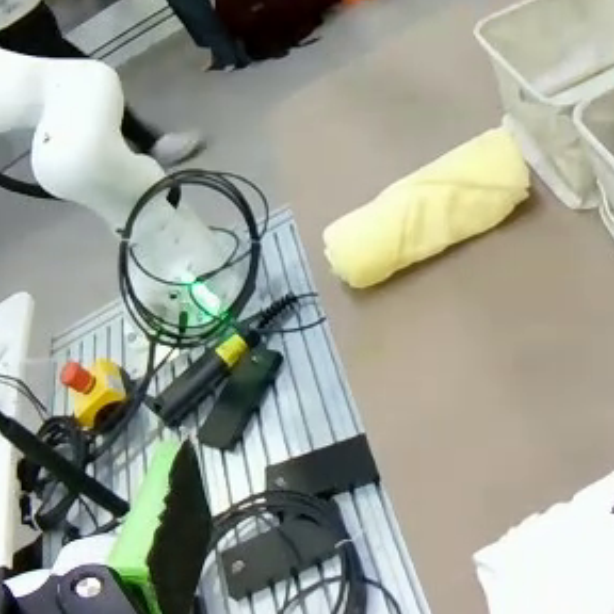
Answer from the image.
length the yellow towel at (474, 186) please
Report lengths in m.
Approx. 0.220 metres.

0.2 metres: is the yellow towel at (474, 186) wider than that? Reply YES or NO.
NO.

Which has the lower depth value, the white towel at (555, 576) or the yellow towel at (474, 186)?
The white towel.

